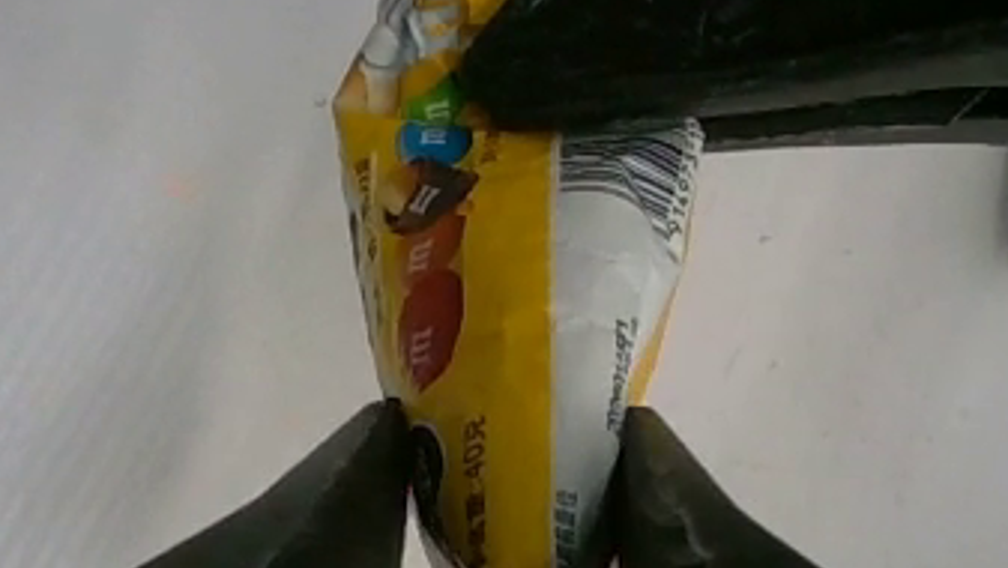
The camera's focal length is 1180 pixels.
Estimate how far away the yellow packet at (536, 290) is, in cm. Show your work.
Actual size ≈ 4.1 cm
Edges: (366, 318), (679, 268)
Apparent size = √((679 - 366)² + (318 - 268)²) = 317 px
Distance from the camera = focal length × actual size / apparent size = 1180 × 4.1 / 317 = 15.3 cm
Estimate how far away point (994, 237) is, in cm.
39.9
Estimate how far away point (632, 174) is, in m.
0.144
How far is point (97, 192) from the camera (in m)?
0.253
